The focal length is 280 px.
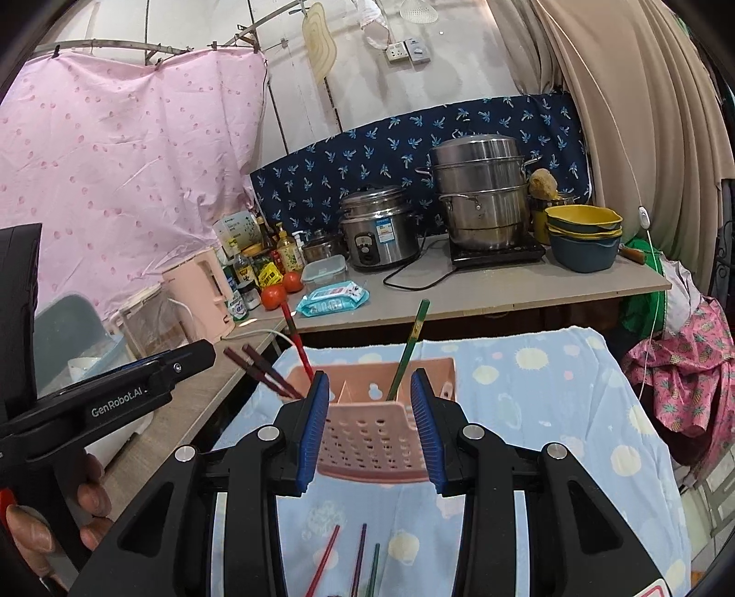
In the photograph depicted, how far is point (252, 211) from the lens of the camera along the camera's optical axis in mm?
1242

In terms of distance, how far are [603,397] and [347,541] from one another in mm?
404

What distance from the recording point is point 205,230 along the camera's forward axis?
97.6cm

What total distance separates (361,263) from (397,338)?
1.142ft

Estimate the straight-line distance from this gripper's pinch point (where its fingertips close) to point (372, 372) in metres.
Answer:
0.188

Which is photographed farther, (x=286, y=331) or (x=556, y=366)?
(x=286, y=331)

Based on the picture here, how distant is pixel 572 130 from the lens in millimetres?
697

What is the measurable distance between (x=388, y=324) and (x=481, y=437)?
57.9cm

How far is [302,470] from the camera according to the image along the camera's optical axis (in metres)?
0.068

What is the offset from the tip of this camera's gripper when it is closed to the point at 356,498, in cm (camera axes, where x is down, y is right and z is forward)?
(19.6, -1.7, 16.6)

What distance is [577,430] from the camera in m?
0.281

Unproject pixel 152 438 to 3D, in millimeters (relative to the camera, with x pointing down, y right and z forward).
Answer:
(247, -414, 384)

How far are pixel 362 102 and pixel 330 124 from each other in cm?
17.6

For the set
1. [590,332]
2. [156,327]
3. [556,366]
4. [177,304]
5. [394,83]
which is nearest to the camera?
[556,366]

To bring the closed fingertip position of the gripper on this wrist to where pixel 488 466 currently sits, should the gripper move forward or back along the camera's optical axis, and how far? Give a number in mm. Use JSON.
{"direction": "back", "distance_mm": 68}

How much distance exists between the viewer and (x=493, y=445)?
0.069 meters

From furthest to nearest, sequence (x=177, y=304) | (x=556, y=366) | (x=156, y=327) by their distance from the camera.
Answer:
(x=156, y=327) > (x=177, y=304) > (x=556, y=366)

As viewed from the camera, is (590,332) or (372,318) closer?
(590,332)

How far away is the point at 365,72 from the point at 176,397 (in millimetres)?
1357

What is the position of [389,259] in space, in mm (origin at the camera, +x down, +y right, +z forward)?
(-159, 64, 911)

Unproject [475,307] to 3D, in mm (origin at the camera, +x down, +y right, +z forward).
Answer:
(-3, 232, 595)

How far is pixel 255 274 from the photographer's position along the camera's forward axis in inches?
41.48

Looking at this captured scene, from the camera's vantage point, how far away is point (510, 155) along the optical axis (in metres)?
0.608

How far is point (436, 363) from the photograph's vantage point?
11.51 inches

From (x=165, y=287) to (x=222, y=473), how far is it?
29.93 inches

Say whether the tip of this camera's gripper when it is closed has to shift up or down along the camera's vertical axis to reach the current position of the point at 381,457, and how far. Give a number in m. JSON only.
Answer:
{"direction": "down", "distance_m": 0.130}

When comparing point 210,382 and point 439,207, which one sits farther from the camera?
point 439,207
